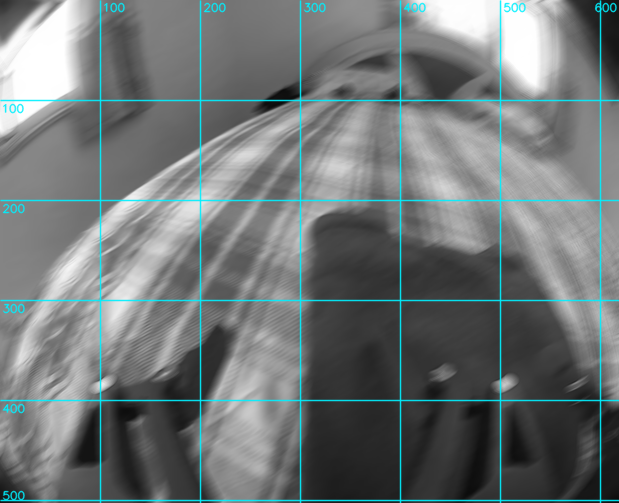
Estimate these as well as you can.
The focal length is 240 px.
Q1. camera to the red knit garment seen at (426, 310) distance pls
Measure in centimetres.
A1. roughly 14.8 cm

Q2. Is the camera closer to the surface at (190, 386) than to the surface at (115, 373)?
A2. yes

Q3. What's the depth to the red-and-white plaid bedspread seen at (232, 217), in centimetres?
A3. roughly 25.6 cm

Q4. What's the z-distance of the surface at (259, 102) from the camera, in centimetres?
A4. roughly 148.9 cm

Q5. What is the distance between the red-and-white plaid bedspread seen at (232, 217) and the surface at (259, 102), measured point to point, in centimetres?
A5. roughly 173.4 cm

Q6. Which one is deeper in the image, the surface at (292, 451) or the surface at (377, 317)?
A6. the surface at (377, 317)

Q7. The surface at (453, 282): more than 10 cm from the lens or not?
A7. yes

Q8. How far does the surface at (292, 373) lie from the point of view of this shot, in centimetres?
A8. roughly 14.4 cm

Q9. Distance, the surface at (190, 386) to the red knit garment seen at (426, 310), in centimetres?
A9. roughly 15.0 cm

